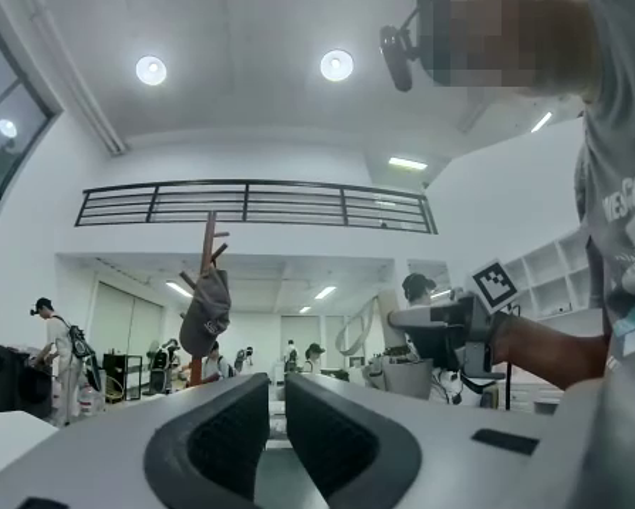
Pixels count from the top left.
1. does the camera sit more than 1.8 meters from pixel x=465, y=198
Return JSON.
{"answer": true}
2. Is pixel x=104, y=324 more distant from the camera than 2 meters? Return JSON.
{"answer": true}
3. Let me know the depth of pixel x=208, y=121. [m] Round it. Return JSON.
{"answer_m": 3.2}
